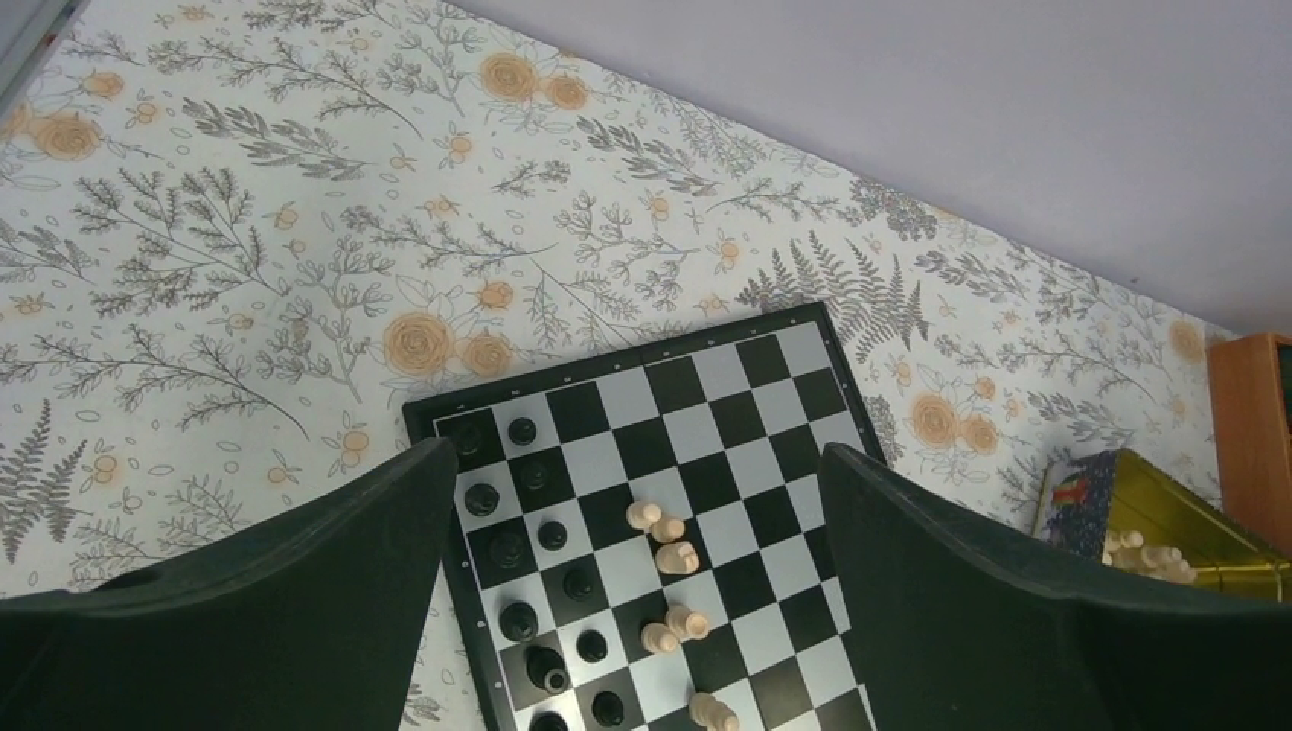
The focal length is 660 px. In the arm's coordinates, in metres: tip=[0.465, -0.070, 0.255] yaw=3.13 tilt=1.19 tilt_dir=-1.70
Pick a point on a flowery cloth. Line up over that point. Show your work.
Flowery cloth: at (305, 227)
Where the gripper would land: (524, 527)
Offset right in the image ≈ -0.138 m
Offset up in the image ≈ 0.169 m
Image right, in the arm's axes = (cos(yaw), sin(yaw)) = (cos(3.13), sin(3.13)) = (-1.000, 0.012)
Image up, in the arm's axes = (-sin(yaw), cos(yaw)) = (-0.012, -1.000)
Move = offset right · image right + offset up · image up = -0.138 · (-1.000, 0.012) + 0.169 · (-0.012, -1.000) = (0.136, -0.171) m
Target = tip + move = (0.465, -0.070) + (0.136, -0.171) = (0.601, -0.241) m
Length of the move = √(0.136² + (-0.171)²) = 0.218 m
Lined up to begin with (within 0.02 m)? 0.218 ≥ 0.02, so no
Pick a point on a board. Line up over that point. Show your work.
Board: at (716, 381)
Where the gripper would land: (524, 527)
Offset right in the image ≈ 0.115 m
Offset up in the image ≈ 0.093 m
Image right, in the arm's axes = (cos(yaw), sin(yaw)) = (cos(3.13), sin(3.13)) = (-1.000, 0.012)
Image up, in the arm's axes = (-sin(yaw), cos(yaw)) = (-0.012, -1.000)
Move = offset right · image right + offset up · image up = 0.115 · (-1.000, 0.012) + 0.093 · (-0.012, -1.000) = (-0.116, -0.092) m
Target = tip + move = (0.465, -0.070) + (-0.116, -0.092) = (0.349, -0.162) m
Length of the move = √((-0.116)² + (-0.092)²) = 0.148 m
Lined up to begin with (within 0.02 m)? 0.148 ≥ 0.02, so no
